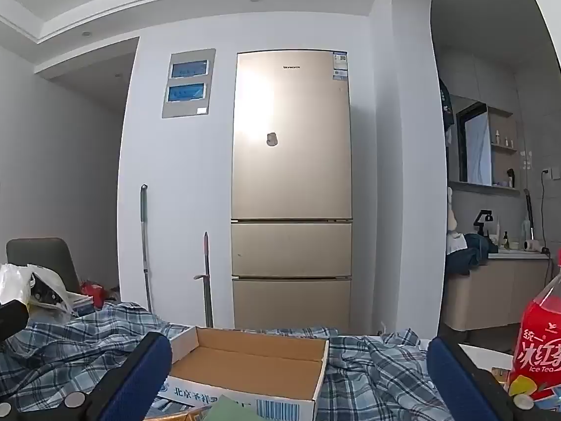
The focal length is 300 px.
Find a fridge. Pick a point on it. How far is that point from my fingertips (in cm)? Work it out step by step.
Where the fingertips would meet: at (299, 331), depth ≈ 12.9 cm
Fridge: at (291, 146), depth ≈ 126.4 cm
Ahead = object depth − fingertip depth = 126.4 − 12.9 = 113.5 cm
Right of the fingertips ≈ -2.6 cm
Down from the fingertips ≈ -47.4 cm
Distance = √(ahead² + right² + down²) = √(113.5² + (-2.6)² + (-47.4)²) = 123.0 cm
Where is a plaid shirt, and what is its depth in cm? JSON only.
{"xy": [378, 389], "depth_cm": 36.4}
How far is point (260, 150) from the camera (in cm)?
126.7
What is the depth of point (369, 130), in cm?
177.0
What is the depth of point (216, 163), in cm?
177.1
